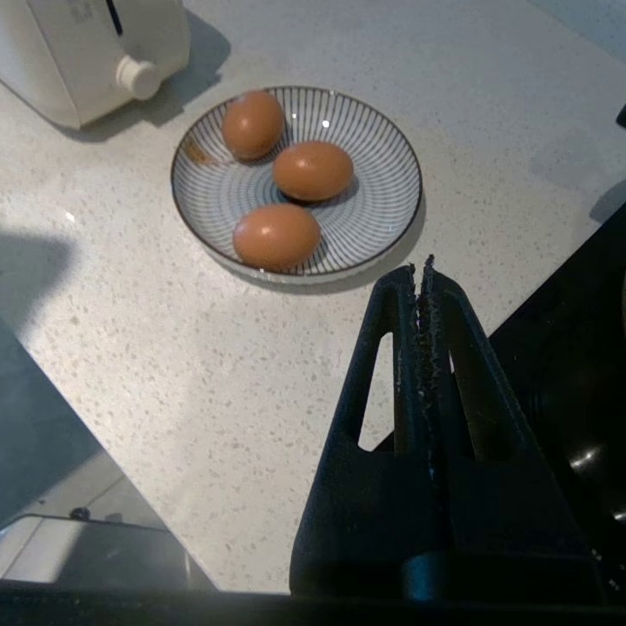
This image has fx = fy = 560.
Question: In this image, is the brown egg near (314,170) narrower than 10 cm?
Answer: yep

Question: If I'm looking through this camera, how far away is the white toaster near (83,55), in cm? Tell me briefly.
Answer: The depth of the white toaster near (83,55) is 38.2 cm.

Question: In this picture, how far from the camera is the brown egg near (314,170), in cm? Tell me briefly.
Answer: Looking through the camera, the brown egg near (314,170) is about 39.3 cm away.

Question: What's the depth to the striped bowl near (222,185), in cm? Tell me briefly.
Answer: In this image, the depth of the striped bowl near (222,185) is roughly 42.3 cm.

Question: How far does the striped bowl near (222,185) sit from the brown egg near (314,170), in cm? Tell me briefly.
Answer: The distance from the brown egg near (314,170) to the striped bowl near (222,185) is 7.8 cm.

